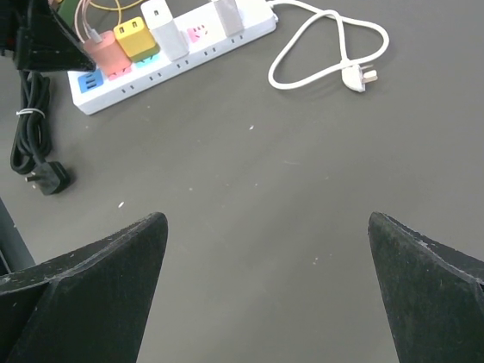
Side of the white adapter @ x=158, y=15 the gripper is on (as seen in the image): right
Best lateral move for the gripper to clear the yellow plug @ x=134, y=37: right.
